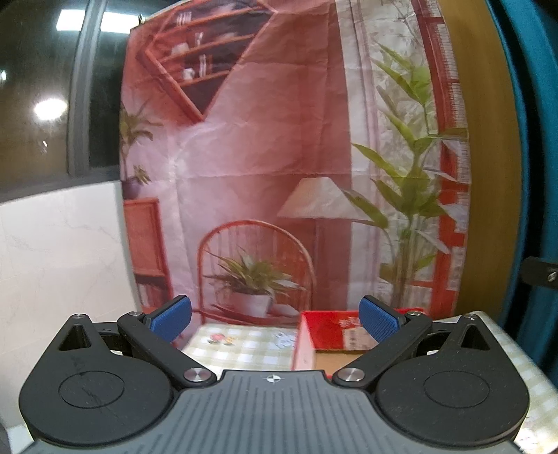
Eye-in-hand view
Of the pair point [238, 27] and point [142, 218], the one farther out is point [142, 218].
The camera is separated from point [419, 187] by 26 inches.
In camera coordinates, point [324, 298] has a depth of 31 inches.
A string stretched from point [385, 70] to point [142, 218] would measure 37 inches.
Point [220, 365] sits 23 inches from the camera.
